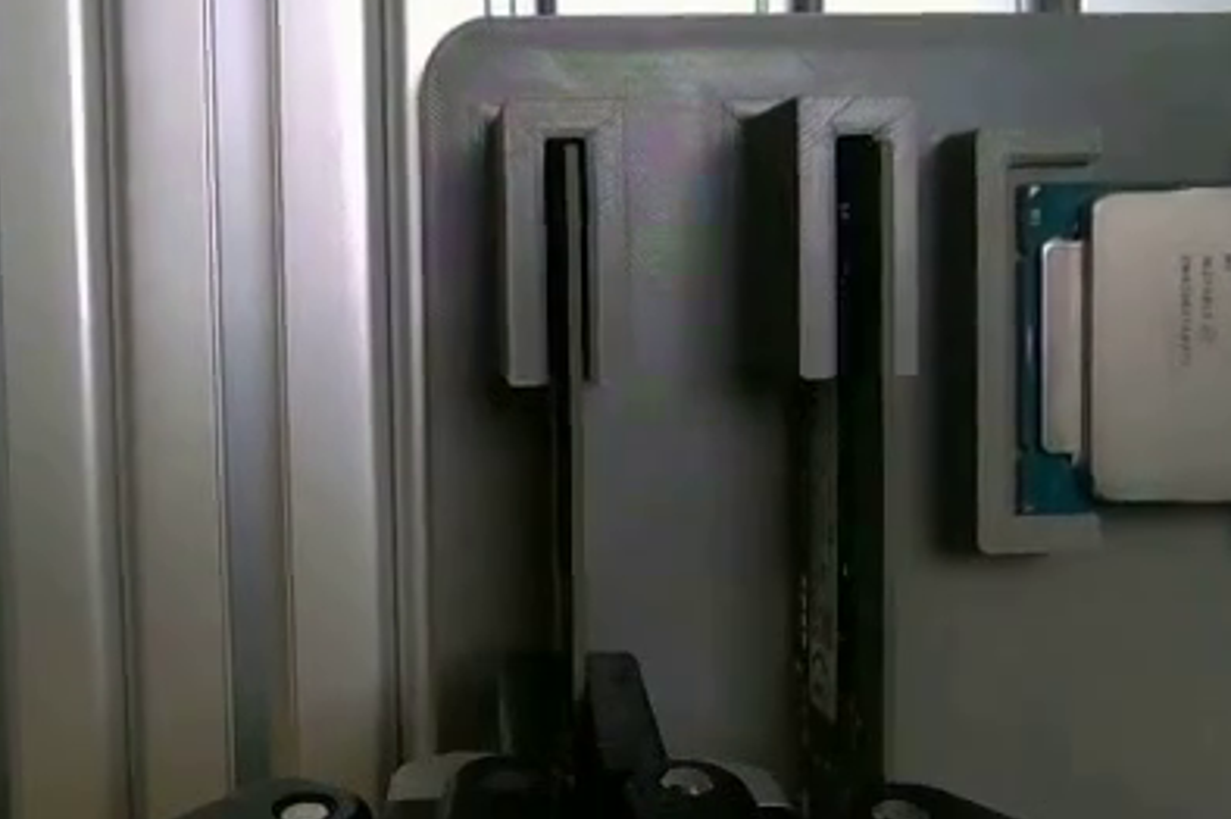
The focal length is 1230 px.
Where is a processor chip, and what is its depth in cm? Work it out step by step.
Pixel: (1226, 339)
Edge pixels: (1221, 189), (1221, 501)
Apparent span = 501 - 189 = 312 px
Physical span ≈ 4.2 cm
Distance from the camera = focal length × physical span / apparent span = 1230 × 4.2 / 312 = 16.6 cm
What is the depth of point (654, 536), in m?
0.17
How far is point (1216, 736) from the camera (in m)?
0.18
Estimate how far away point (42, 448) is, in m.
0.18
